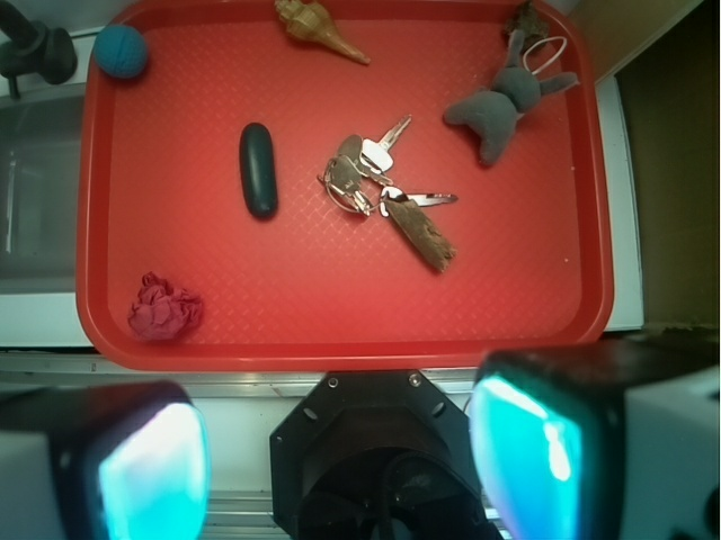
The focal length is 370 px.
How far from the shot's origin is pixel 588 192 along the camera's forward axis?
0.286m

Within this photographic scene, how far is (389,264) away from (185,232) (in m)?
0.162

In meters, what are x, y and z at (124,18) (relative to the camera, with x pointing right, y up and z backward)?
(-0.184, 0.217, -0.289)

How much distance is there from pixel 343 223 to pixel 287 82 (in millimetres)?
125

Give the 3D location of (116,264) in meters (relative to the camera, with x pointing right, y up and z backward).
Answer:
(-0.180, 0.008, -0.289)

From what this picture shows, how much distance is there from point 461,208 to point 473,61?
0.127 m

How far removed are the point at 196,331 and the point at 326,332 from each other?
0.330ft

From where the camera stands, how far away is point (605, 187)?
0.282 metres

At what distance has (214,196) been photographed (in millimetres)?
292

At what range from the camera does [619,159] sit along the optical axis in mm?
296

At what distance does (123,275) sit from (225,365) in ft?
0.366

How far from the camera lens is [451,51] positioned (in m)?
0.300

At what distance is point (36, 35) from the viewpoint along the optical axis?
26.5 centimetres

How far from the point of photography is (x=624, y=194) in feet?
0.963

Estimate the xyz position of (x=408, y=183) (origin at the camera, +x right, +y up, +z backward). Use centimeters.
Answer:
(5.2, 7.2, -29.3)

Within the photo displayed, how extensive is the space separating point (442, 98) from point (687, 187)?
7.77 inches

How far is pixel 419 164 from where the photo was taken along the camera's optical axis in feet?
0.965

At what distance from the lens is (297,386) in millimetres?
283
